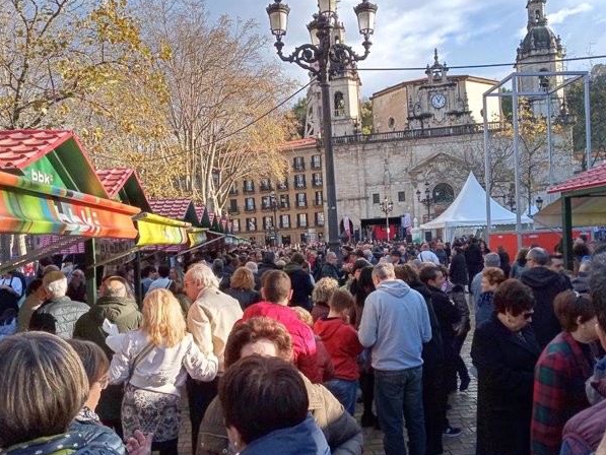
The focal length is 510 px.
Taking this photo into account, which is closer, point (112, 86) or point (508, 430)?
point (508, 430)

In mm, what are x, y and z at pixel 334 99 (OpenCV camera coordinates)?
(3714, -15078, 60838)

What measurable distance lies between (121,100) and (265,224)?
54.9 m

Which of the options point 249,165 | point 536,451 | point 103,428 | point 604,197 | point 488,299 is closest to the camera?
point 103,428

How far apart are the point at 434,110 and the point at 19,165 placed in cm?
6526

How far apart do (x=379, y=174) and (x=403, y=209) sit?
4.99 meters

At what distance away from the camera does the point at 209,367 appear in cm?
373

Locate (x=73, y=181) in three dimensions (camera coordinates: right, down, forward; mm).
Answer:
(-2254, -452, 5131)

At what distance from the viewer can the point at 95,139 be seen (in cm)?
1199

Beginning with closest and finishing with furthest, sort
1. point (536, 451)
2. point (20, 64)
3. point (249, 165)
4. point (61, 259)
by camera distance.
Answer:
point (536, 451), point (20, 64), point (61, 259), point (249, 165)

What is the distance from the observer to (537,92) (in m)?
12.7

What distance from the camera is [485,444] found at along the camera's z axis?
10.8ft

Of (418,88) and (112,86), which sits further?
(418,88)

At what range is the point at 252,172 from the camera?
98.5ft

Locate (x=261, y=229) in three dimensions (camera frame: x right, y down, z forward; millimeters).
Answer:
(-5548, 218, 68930)

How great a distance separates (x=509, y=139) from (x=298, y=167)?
31.2 meters

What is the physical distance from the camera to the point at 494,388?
3196 mm

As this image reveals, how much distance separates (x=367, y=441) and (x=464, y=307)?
198 centimetres

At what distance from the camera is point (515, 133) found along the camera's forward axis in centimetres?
1148

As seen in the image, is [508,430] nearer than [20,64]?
Yes

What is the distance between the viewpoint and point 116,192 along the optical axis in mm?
5927

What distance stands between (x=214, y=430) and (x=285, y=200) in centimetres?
6562

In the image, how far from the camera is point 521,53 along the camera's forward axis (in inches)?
2270
